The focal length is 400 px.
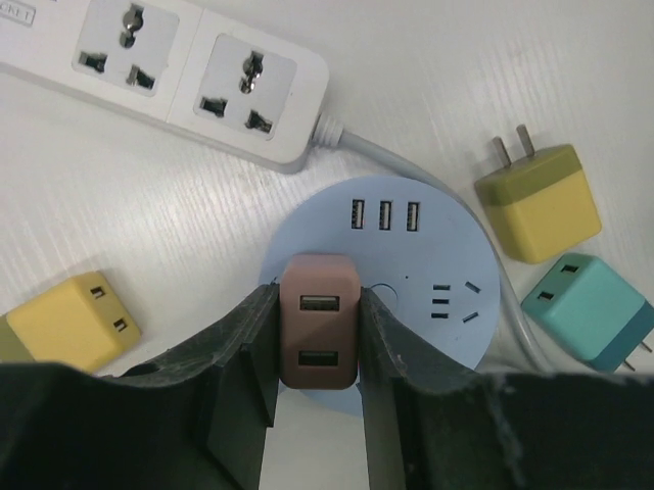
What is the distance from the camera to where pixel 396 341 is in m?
0.090

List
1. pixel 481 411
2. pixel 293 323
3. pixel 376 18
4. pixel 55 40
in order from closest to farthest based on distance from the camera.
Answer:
pixel 481 411 < pixel 293 323 < pixel 55 40 < pixel 376 18

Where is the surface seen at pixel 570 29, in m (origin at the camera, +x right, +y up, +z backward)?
(0.118, 0.108, -0.194)

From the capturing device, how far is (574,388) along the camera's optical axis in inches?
1.27

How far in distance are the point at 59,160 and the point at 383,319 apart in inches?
6.77

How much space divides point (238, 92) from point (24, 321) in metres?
0.130

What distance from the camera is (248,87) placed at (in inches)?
6.25

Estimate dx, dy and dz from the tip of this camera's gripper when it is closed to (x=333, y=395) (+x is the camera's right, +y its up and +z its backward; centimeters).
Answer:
(0.6, -5.0, -3.0)

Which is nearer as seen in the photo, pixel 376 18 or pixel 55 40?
pixel 55 40

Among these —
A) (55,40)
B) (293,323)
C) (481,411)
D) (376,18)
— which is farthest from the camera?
(376,18)

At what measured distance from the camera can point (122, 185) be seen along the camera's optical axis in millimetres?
188

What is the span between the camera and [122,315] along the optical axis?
0.183 meters

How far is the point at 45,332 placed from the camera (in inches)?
6.53

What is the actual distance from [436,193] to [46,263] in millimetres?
185

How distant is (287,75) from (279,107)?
0.013 m

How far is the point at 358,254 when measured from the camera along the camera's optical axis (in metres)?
0.170

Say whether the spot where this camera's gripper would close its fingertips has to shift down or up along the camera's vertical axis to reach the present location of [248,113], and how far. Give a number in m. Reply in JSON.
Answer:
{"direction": "up", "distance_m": 0.070}

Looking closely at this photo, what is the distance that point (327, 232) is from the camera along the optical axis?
0.169 metres

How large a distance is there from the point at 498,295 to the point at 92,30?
198 mm

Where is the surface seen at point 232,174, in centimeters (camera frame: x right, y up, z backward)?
(-4.7, 3.6, -19.0)

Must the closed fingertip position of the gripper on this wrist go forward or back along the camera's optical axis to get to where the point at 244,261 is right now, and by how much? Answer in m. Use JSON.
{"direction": "forward", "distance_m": 0.045}

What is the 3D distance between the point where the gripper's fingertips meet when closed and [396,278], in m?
0.039

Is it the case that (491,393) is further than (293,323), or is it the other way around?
(293,323)

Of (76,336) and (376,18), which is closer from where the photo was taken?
(76,336)

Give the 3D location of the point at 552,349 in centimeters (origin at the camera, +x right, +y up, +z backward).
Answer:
(11.6, -5.3, -20.9)

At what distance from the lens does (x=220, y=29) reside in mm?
155
